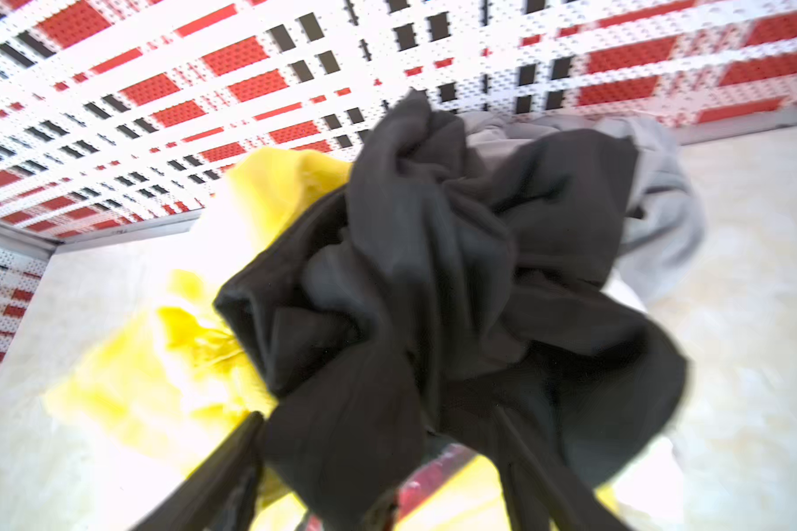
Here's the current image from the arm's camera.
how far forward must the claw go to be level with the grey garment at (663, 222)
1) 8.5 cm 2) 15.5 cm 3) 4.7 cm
2)

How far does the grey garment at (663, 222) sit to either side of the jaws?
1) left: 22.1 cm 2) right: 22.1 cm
2)

